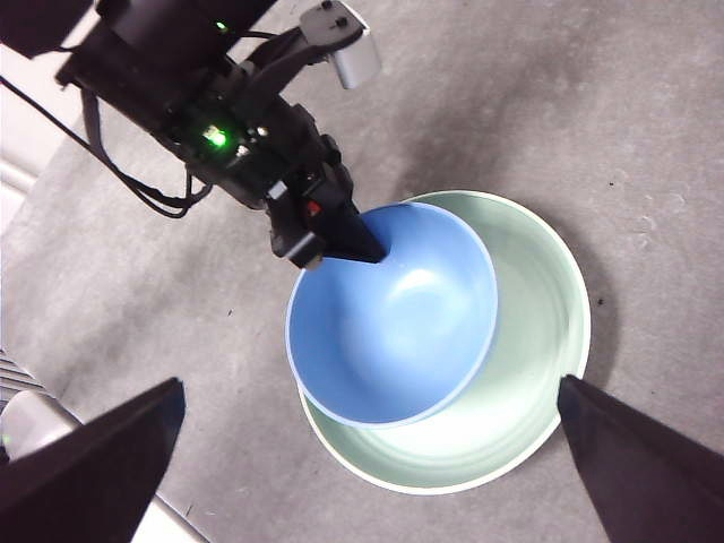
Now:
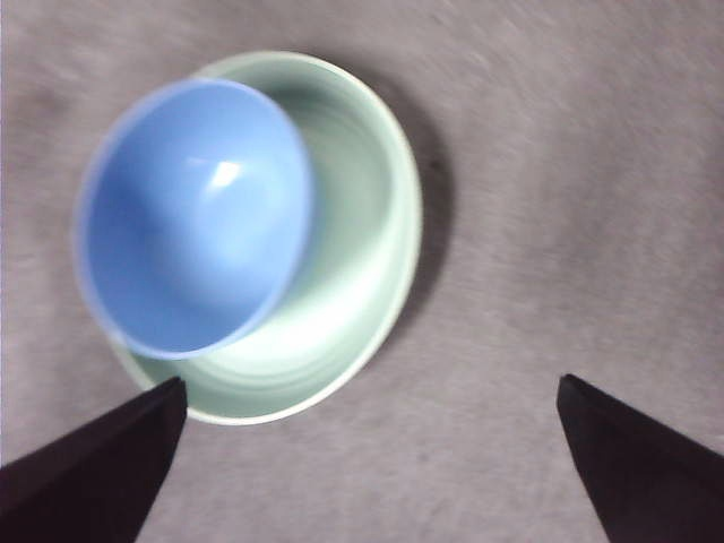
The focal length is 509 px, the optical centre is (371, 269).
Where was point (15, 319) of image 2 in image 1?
[212, 365]
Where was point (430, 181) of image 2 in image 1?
[594, 315]
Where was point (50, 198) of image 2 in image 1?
[263, 275]
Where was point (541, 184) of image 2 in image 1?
[702, 335]
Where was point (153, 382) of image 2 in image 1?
[324, 438]
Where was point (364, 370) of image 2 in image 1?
[513, 472]
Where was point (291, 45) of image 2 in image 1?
[482, 189]
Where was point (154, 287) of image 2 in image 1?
[341, 359]
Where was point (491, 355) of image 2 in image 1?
hidden
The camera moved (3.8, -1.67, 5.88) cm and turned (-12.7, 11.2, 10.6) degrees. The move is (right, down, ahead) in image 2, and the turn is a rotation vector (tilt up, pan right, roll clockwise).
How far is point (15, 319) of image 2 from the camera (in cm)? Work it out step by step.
Match in image 1: (212, 365)
Lens distortion: small
Corrected for the turn = (212, 365) rotated by (12.7, -11.2, -10.6) degrees = (112, 293)
Shift in x = 112 - 15 = 97 px
Pixels from centre = 112 - 371 = -259 px
Depth = (focal length × move right - pixels from centre × move ahead) / shift = (509 × 3.8 - (-259) × 5.88) / 97 = (1934.2 - (-1522.92)) / 97 = 3457.12 / 97 = 35.6 cm
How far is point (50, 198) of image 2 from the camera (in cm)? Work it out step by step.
Match in image 1: (263, 275)
Lens distortion: small
Corrected for the turn = (263, 275) rotated by (12.7, -11.2, -10.6) degrees = (142, 189)
Shift in x = 142 - 50 = 92 px
Pixels from centre = 142 - 371 = -229 px
Depth = (focal length × move right - pixels from centre × move ahead) / shift = (509 × 3.8 - (-229) × 5.88) / 92 = (1934.2 - (-1346.52)) / 92 = 3280.72 / 92 = 35.7 cm
